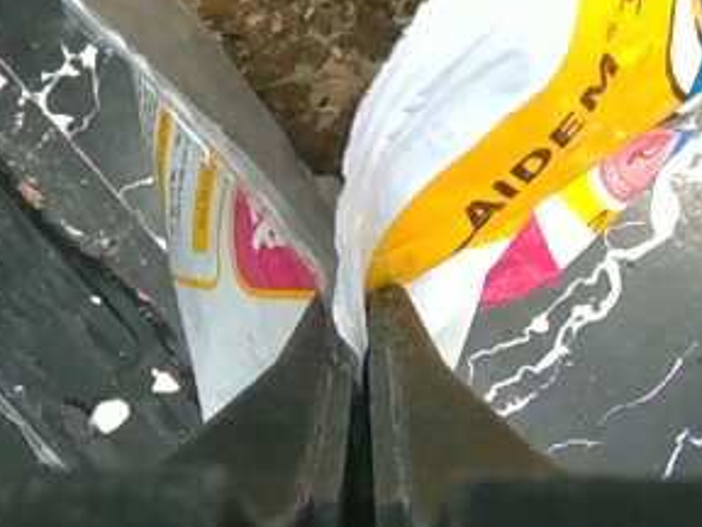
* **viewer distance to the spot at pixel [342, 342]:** 12 cm
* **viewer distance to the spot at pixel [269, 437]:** 9 cm
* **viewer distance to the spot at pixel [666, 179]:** 40 cm
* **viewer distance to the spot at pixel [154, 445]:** 43 cm
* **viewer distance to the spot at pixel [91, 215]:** 41 cm
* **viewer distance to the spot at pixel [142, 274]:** 42 cm
